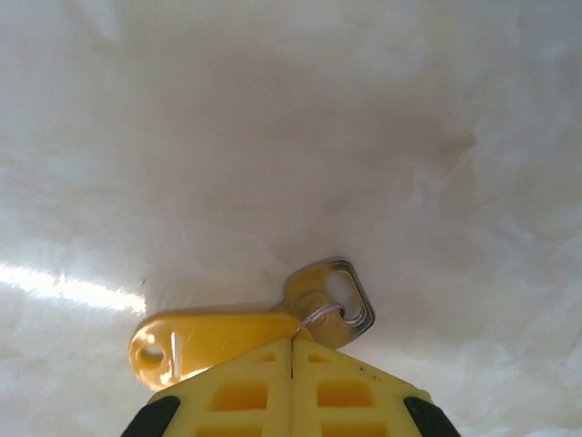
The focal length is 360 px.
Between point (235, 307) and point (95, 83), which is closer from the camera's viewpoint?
point (95, 83)

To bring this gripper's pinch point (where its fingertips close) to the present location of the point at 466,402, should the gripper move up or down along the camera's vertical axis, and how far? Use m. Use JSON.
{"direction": "down", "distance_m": 0.025}

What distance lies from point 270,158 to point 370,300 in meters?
0.049

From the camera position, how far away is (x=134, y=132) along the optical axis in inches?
3.10

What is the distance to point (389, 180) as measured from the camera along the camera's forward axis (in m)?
0.091

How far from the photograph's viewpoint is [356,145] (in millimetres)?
87

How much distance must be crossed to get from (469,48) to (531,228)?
0.176 feet

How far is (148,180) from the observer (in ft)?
0.270

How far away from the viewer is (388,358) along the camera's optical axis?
108 mm

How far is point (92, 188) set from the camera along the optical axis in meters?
0.081

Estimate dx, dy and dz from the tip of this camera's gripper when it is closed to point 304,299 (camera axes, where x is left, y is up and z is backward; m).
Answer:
(-0.003, 0.015, -0.003)

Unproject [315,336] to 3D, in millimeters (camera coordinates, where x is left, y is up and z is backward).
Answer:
(-7, -31, -99)

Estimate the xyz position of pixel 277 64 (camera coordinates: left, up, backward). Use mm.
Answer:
(3, 35, -79)

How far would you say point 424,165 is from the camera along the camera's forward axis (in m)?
0.091

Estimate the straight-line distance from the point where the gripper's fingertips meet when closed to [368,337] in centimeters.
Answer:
2.5

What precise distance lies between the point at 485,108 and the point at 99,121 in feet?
0.298

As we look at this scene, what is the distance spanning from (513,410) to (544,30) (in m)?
0.119

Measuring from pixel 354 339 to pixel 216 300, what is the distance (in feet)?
0.133

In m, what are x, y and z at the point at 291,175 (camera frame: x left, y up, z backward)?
(0.000, 0.011, -0.087)

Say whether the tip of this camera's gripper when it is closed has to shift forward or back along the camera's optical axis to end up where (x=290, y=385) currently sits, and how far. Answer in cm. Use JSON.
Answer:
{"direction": "back", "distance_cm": 2.6}

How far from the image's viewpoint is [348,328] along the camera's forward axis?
0.101 m

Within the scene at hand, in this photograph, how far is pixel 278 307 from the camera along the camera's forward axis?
9.7 cm

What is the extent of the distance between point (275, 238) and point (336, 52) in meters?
0.046
